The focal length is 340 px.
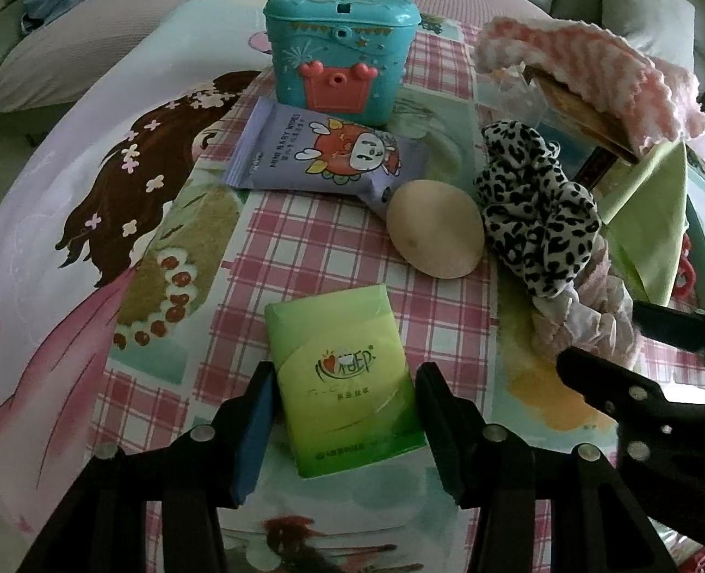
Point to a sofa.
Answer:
(101, 20)

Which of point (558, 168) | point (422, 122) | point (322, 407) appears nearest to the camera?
point (322, 407)

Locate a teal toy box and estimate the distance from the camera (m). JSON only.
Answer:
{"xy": [341, 58], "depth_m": 0.145}

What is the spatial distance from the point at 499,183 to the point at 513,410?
0.354 ft

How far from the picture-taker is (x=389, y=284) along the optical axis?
151mm

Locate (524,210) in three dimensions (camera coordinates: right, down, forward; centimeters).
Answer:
(8.4, -3.7, 14.4)

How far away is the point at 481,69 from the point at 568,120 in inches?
3.36

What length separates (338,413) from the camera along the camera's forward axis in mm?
102

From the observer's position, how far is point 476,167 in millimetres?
191

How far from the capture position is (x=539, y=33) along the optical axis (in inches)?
6.03

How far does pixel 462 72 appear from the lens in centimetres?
24.2

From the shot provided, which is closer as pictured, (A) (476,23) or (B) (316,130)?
(B) (316,130)

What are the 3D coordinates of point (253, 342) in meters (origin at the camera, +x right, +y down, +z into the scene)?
(-0.041, 0.023, 0.133)

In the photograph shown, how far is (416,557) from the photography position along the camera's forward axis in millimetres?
99

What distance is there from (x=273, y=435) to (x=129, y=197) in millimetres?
150

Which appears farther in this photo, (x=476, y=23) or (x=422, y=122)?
(x=476, y=23)

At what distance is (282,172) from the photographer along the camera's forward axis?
15.5 centimetres

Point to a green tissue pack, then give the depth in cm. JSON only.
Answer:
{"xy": [344, 384], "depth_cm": 10.6}

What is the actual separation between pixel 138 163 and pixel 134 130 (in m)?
0.031

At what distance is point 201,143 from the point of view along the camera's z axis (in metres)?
0.177

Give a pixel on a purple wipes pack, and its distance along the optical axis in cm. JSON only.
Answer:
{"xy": [319, 156], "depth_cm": 15.6}
